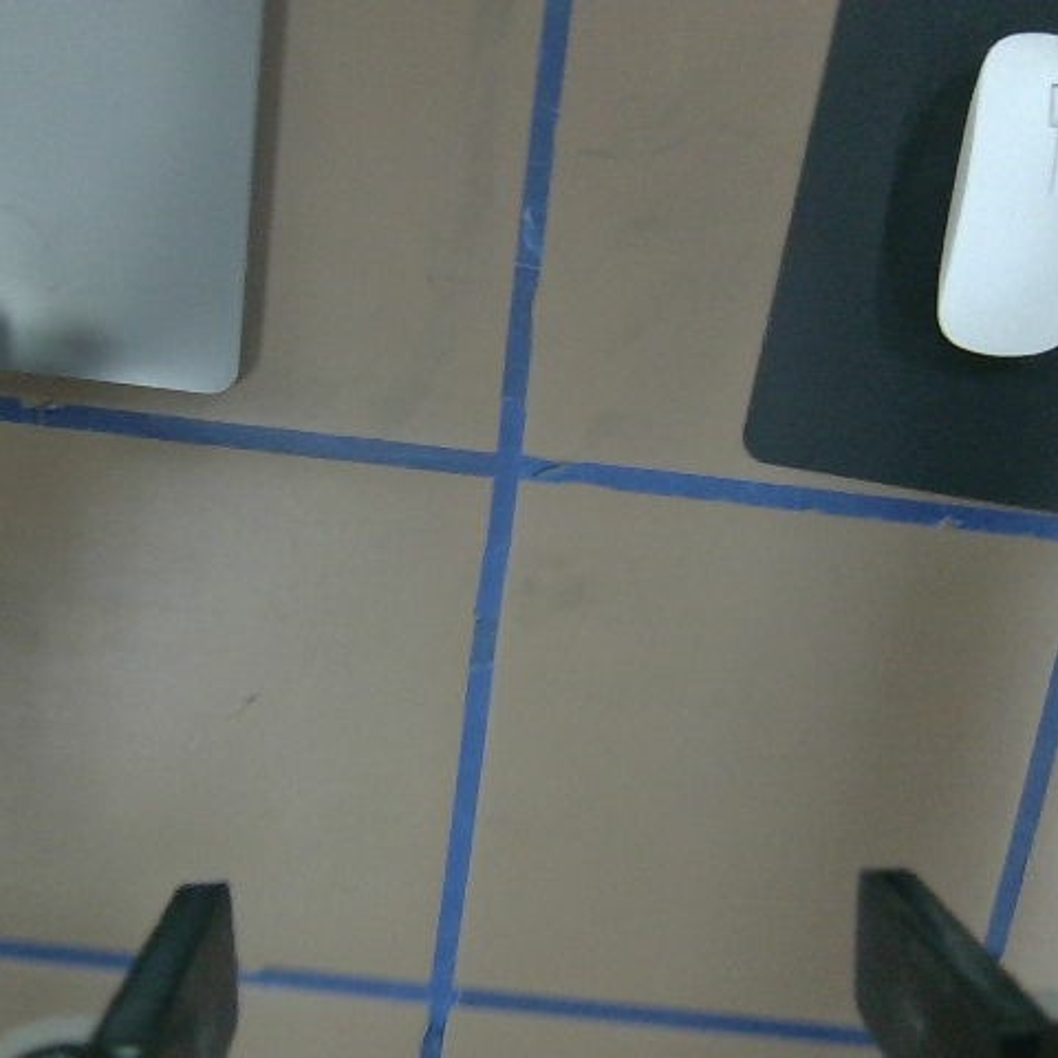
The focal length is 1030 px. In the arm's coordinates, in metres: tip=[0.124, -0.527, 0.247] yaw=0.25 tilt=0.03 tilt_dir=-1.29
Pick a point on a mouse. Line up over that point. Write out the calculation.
Mouse: pixel (1048, 133)
Spot straight below the gripper: (493, 584)
Offset right in the picture ≈ 0.194 m
Offset up in the picture ≈ 0.163 m
Picture right, in the arm's axes = (cos(yaw), sin(yaw)) = (cos(0.25), sin(0.25)) = (0.969, 0.247)
Picture up, in the arm's axes = (-sin(yaw), cos(yaw)) = (-0.247, 0.969)
Move = offset right × picture right + offset up × picture up = 0.194 × (0.969, 0.247) + 0.163 × (-0.247, 0.969) = (0.148, 0.206) m
New position = tip + move = (0.124, -0.527) + (0.148, 0.206) = (0.272, -0.321) m
Length of the move = √(0.148² + 0.206²) = 0.254 m
Lined up already (within 0.02 m)? 0.254 ≥ 0.02, so no
